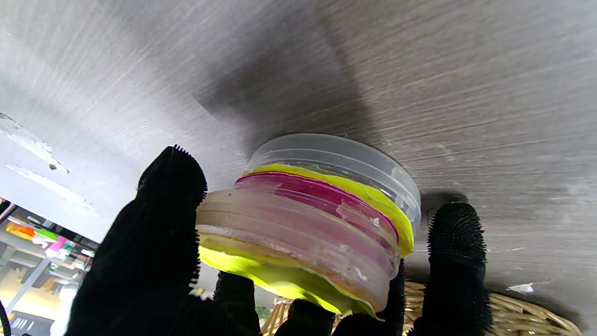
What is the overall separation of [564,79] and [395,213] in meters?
0.06

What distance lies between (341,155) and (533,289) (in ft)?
0.53

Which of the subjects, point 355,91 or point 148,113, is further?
point 148,113

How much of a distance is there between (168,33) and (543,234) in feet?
0.56

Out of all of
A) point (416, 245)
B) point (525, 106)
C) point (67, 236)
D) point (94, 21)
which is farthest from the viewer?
point (67, 236)

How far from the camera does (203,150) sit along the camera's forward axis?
0.14 metres

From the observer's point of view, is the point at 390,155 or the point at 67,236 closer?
the point at 390,155

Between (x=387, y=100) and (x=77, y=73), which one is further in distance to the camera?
(x=77, y=73)

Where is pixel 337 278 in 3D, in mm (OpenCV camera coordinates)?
(12, 34, 79)

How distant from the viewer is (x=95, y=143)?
0.596 feet

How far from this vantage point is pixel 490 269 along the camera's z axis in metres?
0.15

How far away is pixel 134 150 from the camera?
172 mm

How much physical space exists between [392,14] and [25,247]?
295.9 centimetres

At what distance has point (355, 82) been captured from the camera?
82mm

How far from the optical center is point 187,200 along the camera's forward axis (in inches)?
2.81

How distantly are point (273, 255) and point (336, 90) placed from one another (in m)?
0.06

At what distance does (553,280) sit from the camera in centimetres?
14.0

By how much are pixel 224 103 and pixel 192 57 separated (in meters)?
0.02

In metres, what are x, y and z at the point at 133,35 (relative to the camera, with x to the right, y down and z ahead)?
(-0.060, -0.048, 0.093)

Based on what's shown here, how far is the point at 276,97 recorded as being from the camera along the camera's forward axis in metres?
0.10

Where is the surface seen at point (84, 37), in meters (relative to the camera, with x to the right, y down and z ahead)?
(-0.086, -0.052, 0.102)

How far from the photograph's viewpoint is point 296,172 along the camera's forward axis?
0.09 m

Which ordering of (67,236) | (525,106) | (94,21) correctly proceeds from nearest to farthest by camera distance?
(525,106), (94,21), (67,236)
